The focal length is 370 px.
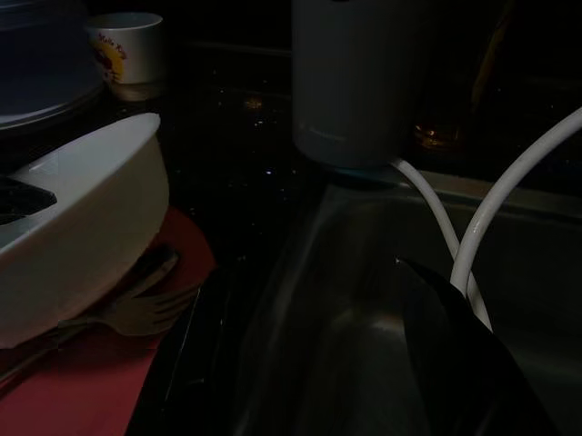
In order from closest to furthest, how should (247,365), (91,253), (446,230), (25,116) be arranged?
(91,253) → (247,365) → (446,230) → (25,116)

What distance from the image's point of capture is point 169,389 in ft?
0.21

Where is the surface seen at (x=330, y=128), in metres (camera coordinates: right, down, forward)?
(0.037, -0.075, 0.325)

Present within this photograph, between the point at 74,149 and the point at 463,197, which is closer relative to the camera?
the point at 74,149

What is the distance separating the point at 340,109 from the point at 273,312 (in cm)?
17.5

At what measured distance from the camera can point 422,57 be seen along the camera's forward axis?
0.30 m

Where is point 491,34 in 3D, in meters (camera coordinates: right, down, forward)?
(0.169, -0.149, 0.306)

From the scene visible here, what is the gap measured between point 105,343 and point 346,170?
0.817ft

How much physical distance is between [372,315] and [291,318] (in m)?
0.19

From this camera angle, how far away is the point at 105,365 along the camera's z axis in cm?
16.7

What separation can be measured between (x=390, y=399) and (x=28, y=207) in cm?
35.8

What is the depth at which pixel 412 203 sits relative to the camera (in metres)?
0.34

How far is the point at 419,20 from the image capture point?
267mm

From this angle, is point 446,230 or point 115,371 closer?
point 115,371

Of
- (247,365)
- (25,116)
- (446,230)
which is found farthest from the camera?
(25,116)

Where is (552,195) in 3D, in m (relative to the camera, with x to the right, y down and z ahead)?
(0.233, -0.016, 0.325)

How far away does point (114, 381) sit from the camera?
0.530 feet

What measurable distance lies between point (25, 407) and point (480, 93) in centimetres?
39.5

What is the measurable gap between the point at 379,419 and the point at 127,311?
0.29m

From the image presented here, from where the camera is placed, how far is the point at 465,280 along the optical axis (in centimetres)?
21.0

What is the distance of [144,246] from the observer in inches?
6.95

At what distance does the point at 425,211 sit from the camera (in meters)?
0.34
